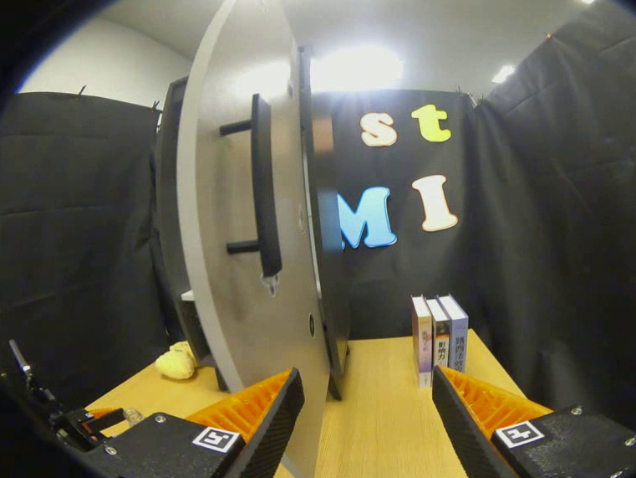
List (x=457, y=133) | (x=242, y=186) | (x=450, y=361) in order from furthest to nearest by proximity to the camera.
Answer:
(x=457, y=133) > (x=450, y=361) > (x=242, y=186)

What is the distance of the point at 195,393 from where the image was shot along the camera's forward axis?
62.1cm

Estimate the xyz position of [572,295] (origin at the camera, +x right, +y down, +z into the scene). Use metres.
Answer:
(0.769, 0.189, 0.522)

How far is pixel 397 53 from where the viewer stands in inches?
82.40

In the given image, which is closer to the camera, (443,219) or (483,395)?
(483,395)

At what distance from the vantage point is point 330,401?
550mm

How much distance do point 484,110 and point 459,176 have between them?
47.7 cm

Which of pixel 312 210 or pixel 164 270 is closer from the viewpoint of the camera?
pixel 312 210

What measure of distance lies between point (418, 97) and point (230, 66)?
57.05 inches

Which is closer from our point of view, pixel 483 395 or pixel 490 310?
pixel 483 395

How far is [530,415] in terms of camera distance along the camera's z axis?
0.057 m

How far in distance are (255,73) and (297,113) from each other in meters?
0.232

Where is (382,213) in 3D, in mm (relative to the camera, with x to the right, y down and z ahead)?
(284, -129, 1158)

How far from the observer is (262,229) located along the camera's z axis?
17.8 cm

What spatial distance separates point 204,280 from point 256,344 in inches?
3.48

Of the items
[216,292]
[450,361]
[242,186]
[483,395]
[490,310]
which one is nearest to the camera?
[483,395]

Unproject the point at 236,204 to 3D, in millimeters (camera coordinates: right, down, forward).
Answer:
(-65, -31, 204)

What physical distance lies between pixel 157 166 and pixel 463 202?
1.195 m

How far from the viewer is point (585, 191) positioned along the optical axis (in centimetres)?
46.4

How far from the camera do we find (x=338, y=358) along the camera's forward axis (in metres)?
0.527

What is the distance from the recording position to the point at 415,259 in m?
1.097

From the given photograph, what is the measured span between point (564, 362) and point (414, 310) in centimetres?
61.7

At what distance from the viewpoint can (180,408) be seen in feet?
1.771
